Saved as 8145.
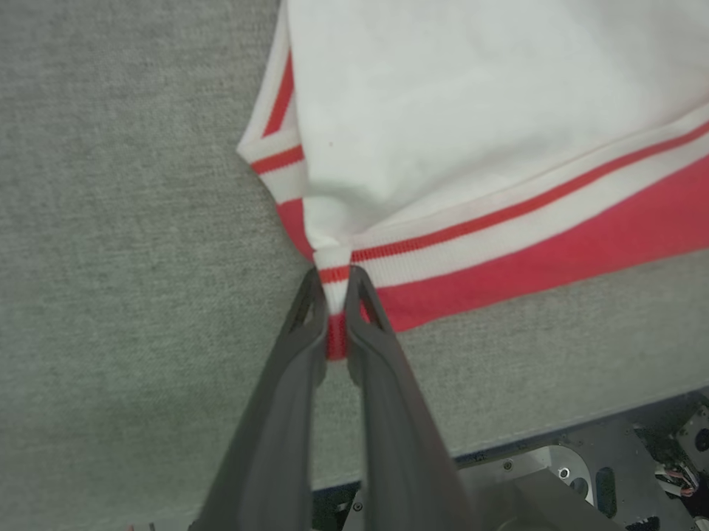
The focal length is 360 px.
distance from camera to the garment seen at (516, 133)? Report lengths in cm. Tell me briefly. Looks like 9.8 cm.
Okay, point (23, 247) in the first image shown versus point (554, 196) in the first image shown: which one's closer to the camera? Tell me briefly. Closer: point (23, 247) in the first image shown
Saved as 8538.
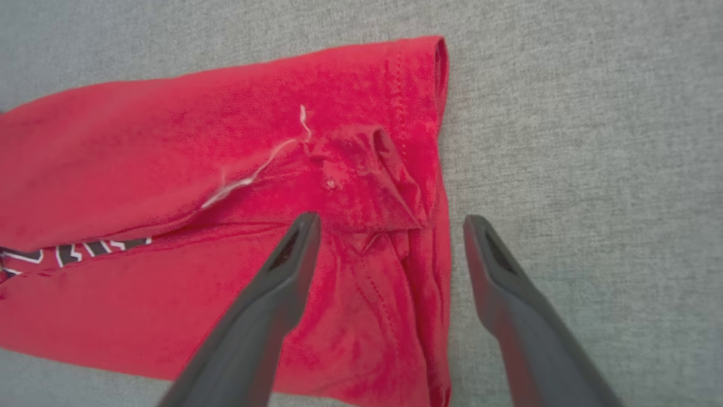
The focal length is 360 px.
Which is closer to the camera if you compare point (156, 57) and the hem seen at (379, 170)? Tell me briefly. Should be the hem seen at (379, 170).
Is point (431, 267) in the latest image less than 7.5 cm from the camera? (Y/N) N
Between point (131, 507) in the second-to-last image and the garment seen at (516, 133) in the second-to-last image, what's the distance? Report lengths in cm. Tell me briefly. Approximately 16.0 cm.
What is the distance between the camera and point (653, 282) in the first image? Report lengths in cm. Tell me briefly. Its depth is about 12.4 cm.
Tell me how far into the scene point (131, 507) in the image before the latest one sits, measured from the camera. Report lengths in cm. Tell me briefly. The depth is 10.7 cm.
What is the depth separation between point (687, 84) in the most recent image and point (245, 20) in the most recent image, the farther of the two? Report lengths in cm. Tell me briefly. Point (245, 20) in the most recent image is 6.8 cm farther back.
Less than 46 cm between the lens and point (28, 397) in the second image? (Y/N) Y
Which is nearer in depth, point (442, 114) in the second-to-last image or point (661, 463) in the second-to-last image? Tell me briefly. That would be point (442, 114) in the second-to-last image.
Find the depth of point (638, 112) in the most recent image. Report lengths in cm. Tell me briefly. It's roughly 10.9 cm from the lens.
